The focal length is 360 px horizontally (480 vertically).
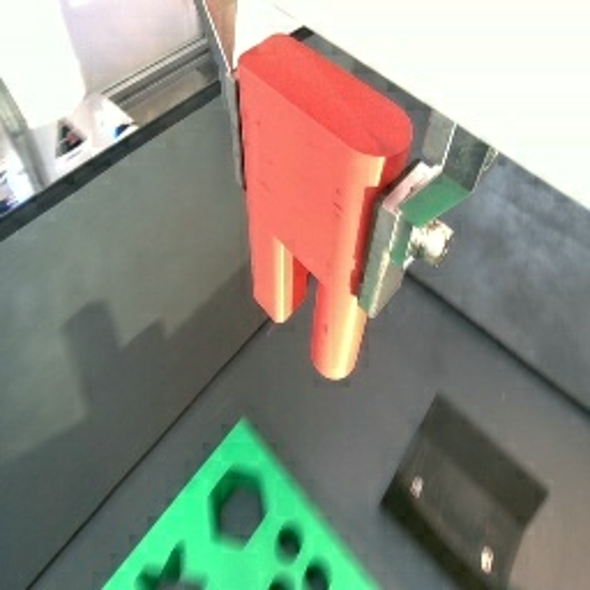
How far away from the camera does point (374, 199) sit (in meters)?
0.11

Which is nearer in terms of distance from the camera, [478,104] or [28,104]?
[478,104]

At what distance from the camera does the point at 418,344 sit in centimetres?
46.4

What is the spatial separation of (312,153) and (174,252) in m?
0.32

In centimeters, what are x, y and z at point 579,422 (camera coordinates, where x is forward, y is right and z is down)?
(41.5, 33.8, 10.9)

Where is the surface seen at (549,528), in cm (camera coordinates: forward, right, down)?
(36.2, 26.4, 17.6)

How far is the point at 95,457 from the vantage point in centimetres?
36.0

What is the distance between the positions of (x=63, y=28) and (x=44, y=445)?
1.216 ft

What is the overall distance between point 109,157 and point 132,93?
0.51 metres

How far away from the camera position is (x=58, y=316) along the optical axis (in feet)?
1.12

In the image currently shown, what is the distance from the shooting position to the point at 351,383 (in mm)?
437

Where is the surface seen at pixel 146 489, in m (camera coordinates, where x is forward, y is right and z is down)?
(0.376, -0.149, 0.152)

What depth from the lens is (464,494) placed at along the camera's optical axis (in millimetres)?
370

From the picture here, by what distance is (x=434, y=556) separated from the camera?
0.34 m

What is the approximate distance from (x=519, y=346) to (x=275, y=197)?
0.43m

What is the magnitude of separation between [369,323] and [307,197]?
36.8 cm

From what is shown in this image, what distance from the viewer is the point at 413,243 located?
0.342ft

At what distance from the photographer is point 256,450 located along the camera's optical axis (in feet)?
1.14

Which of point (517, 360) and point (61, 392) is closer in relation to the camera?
point (61, 392)

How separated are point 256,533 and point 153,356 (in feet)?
0.58

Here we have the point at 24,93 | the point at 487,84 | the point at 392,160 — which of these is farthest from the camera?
the point at 24,93

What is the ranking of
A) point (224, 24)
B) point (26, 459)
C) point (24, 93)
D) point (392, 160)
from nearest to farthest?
1. point (392, 160)
2. point (224, 24)
3. point (26, 459)
4. point (24, 93)

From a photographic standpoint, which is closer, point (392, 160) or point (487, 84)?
point (487, 84)
